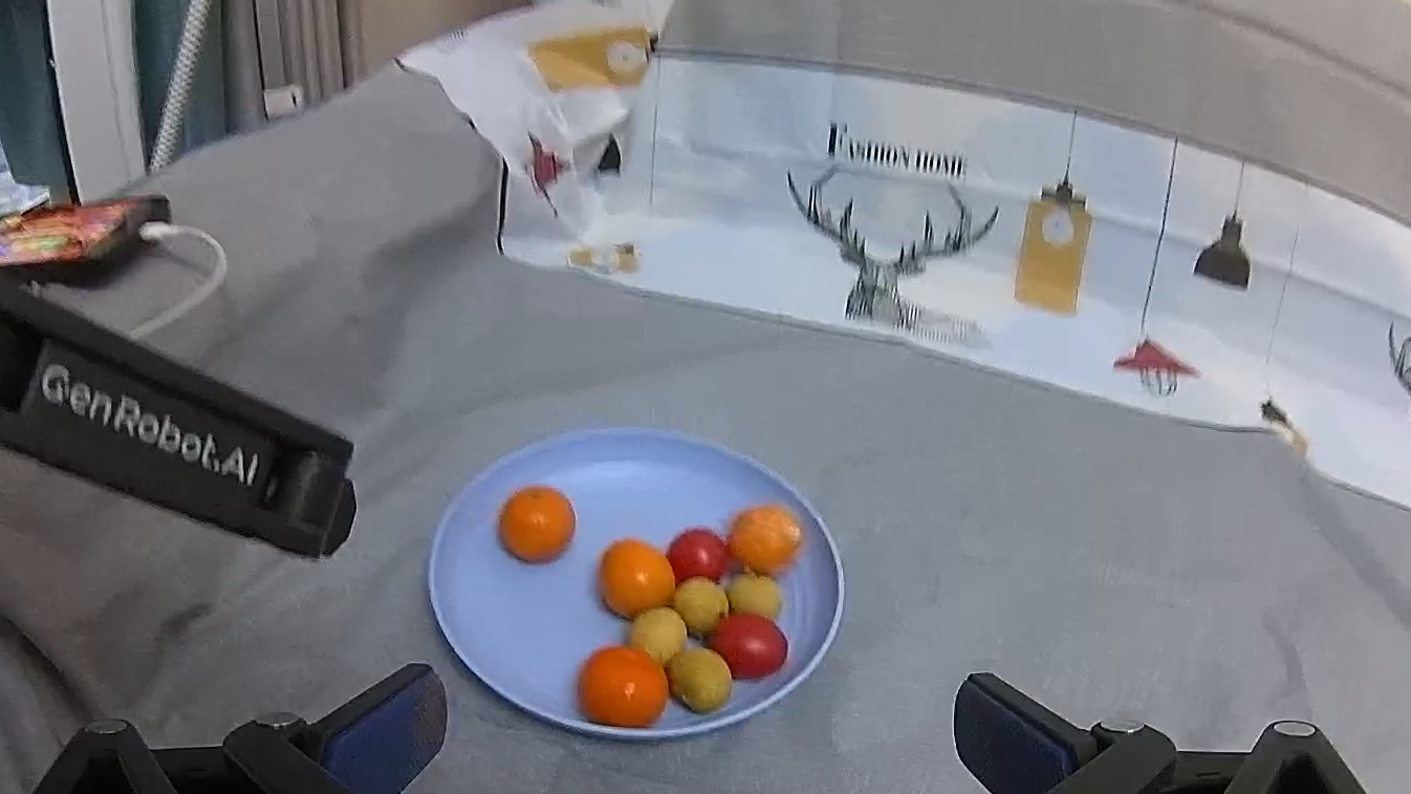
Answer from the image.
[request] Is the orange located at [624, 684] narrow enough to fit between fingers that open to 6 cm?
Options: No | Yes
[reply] Yes
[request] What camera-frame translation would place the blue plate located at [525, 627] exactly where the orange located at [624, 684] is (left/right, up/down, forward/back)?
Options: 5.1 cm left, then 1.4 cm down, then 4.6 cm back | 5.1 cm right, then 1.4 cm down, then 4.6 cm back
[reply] 5.1 cm right, then 1.4 cm down, then 4.6 cm back
